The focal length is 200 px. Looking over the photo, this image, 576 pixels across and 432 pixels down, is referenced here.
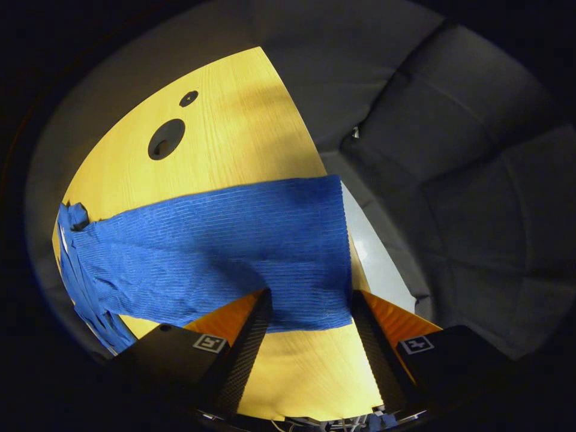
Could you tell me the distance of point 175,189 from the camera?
160 mm

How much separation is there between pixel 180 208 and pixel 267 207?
0.081 metres

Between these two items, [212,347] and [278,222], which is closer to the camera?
[212,347]

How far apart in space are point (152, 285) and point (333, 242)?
7.55 inches

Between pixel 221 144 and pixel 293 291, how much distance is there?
15.3cm

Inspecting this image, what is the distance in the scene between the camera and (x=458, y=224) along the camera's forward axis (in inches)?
17.40

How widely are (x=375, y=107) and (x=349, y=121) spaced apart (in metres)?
0.110

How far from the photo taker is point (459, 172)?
390 millimetres

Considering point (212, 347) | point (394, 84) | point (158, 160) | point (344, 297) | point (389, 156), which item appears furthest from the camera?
point (389, 156)

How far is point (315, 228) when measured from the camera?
140 millimetres

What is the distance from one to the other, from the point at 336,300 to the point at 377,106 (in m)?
0.552

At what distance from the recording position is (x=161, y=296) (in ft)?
0.505

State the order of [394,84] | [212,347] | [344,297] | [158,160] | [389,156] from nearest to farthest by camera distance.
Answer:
[212,347]
[344,297]
[158,160]
[394,84]
[389,156]

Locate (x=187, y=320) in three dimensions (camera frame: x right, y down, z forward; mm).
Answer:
(-100, 112, 141)

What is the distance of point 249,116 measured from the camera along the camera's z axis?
15.5 centimetres

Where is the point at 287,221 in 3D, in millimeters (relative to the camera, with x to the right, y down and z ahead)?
(0, 4, 143)

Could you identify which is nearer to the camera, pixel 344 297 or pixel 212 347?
pixel 212 347

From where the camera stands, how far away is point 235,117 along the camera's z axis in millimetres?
156

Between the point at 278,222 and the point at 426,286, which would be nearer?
the point at 278,222

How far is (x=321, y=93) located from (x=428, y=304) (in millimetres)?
1033

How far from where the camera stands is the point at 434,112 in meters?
0.280

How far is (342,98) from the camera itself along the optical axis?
39.0 cm

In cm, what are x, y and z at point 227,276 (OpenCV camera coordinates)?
(-5.0, 5.5, 14.3)
